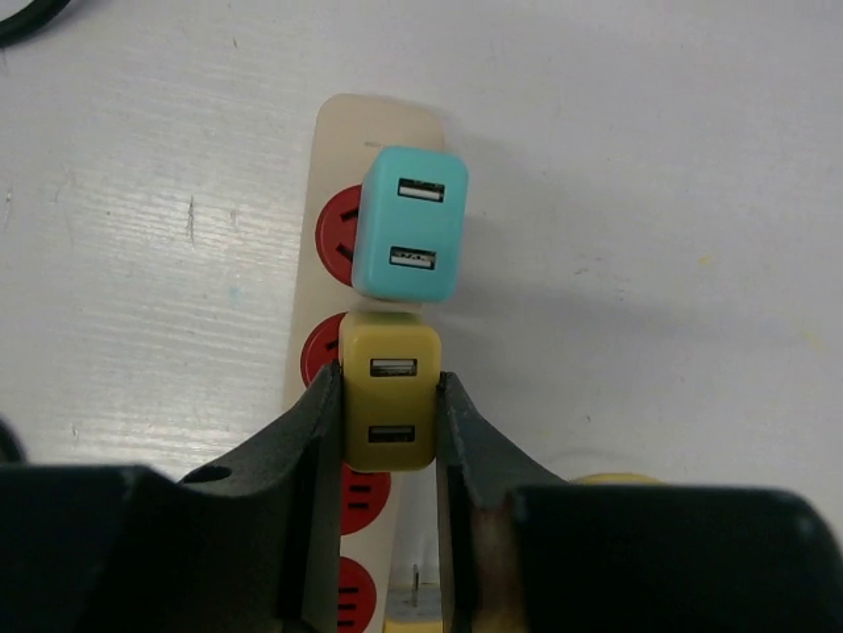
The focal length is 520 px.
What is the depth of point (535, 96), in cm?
20.3
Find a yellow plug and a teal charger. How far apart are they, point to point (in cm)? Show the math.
Yellow plug: pixel (390, 352), depth: about 13.1 cm
Teal charger: pixel (414, 194), depth: about 13.3 cm
Gap across the image: about 4.1 cm
Depth gap = 13.3 - 13.1 = 0.2 cm
Straight-line distance = sqrt(gap across the image^2 + depth gap^2) = sqrt(4.1^2 + 0.2^2) = 4.1 cm
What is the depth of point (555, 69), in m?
0.203
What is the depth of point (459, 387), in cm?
12.8
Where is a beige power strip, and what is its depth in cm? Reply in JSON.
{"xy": [356, 125], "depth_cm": 17.9}
